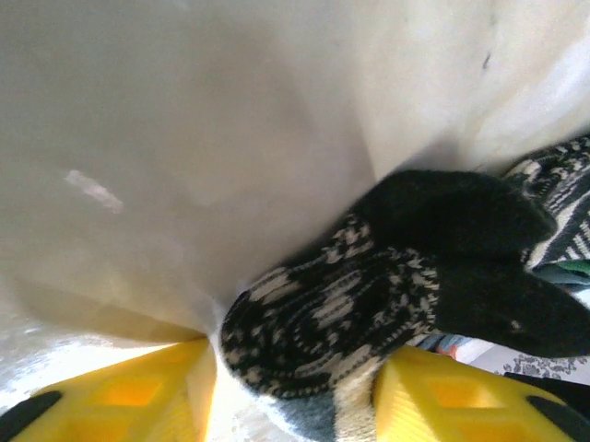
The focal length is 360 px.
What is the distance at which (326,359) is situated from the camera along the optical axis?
0.236ft

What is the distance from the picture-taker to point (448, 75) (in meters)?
0.062

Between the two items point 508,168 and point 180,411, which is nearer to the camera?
point 180,411

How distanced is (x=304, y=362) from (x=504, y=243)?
4.8 cm

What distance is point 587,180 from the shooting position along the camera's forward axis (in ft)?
0.355

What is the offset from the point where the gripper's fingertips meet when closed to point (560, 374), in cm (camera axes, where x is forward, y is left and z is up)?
(59.6, -52.3, -25.5)

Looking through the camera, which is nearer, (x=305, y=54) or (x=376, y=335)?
(x=305, y=54)

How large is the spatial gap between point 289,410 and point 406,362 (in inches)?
1.05

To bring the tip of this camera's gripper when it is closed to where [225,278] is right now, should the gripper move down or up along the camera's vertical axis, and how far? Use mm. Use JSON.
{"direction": "up", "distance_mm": 23}

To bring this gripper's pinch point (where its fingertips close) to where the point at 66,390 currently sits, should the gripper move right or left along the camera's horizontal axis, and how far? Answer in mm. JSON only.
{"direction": "left", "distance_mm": 40}

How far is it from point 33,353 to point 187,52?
0.191 feet

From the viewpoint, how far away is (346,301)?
7.5cm

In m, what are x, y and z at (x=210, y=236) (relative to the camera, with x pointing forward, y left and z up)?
(0.063, 0.014, -0.002)

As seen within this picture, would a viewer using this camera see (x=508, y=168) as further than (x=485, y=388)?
Yes

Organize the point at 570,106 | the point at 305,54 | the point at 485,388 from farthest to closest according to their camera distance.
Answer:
the point at 570,106 → the point at 485,388 → the point at 305,54

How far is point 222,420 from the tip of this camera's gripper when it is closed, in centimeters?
8.0

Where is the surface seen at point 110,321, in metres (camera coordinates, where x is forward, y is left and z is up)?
(0.066, 0.033, -0.018)

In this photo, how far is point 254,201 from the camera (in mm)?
61

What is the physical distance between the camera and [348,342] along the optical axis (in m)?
0.073

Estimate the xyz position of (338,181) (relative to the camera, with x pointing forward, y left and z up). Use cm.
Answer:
(6.9, -0.9, 0.8)

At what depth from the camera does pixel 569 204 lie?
113 mm

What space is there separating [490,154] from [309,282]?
0.057 meters

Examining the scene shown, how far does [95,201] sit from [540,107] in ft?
0.318

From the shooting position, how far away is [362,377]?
0.073 metres

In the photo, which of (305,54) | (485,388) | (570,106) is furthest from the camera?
(570,106)

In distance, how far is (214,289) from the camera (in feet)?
0.247
